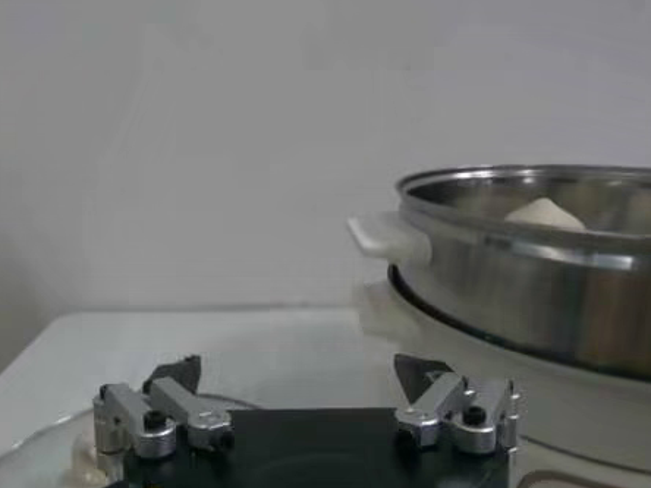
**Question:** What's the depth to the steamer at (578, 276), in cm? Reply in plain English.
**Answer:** In this image, the depth of the steamer at (578, 276) is roughly 25.1cm.

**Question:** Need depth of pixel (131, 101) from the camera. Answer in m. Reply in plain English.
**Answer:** The distance from the camera to pixel (131, 101) is 0.601m.

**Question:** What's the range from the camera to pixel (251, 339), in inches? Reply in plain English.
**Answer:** The range from the camera to pixel (251, 339) is 23.8in.

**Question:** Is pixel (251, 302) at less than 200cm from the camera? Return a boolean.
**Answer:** true

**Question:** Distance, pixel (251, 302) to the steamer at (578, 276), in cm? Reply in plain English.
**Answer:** Pixel (251, 302) and the steamer at (578, 276) are 50.6cm apart.

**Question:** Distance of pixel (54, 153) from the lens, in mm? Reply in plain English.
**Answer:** Pixel (54, 153) lies at roughly 608mm from the camera.

